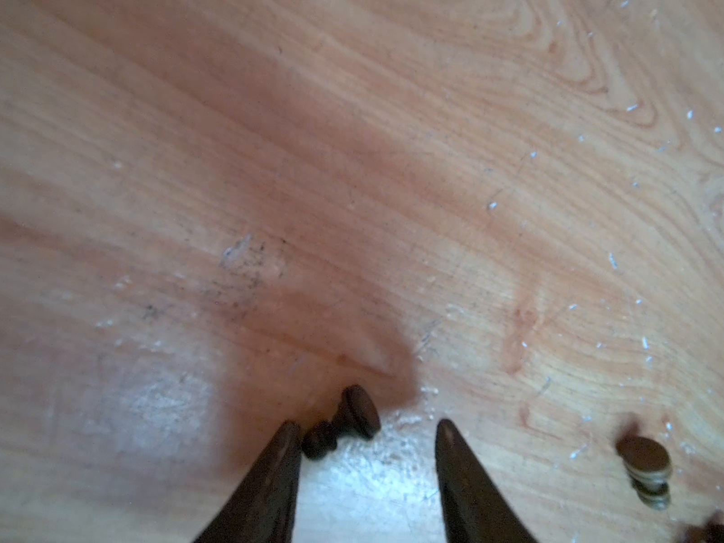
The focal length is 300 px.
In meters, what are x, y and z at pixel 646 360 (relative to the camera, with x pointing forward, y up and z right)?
(0.131, -0.036, 0.123)

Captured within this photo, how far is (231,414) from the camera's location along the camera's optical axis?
0.295 feet

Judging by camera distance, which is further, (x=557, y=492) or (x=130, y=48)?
(x=557, y=492)

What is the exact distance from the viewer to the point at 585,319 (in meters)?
0.121

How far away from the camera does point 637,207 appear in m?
0.123

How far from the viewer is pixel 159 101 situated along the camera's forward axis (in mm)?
79

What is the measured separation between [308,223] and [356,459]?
0.073 m

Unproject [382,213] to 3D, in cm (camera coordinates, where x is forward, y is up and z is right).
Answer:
(9.6, 1.7, 0.7)

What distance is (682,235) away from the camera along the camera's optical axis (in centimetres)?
13.0

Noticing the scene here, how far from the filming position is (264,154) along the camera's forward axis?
86 mm

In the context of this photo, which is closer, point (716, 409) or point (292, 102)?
point (292, 102)

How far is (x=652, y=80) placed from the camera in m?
0.120

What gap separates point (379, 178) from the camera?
95 millimetres

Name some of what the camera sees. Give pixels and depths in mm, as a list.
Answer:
- small black pawn [358, 411]: 95 mm

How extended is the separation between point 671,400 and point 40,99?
0.801 feet

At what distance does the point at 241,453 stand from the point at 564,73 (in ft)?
0.532

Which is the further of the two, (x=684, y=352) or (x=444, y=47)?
(x=684, y=352)

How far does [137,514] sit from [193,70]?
114mm
